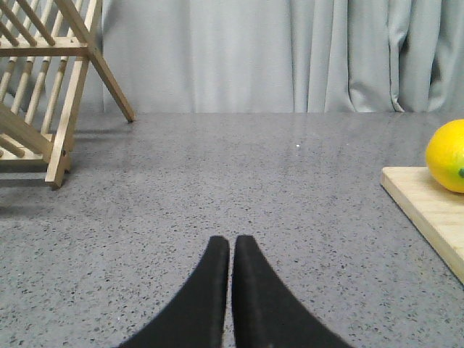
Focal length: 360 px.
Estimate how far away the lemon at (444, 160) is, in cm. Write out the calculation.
Actual size ≈ 5.6 cm
Opposite edges: (444, 125), (444, 186)
Size in pixels = 186 - 125 = 61 px
Depth = focal length × actual size / size in pixels = 360 × 5.6 / 61 = 33.0 cm
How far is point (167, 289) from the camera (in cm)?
24.3
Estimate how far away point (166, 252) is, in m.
0.28
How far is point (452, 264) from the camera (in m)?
0.25
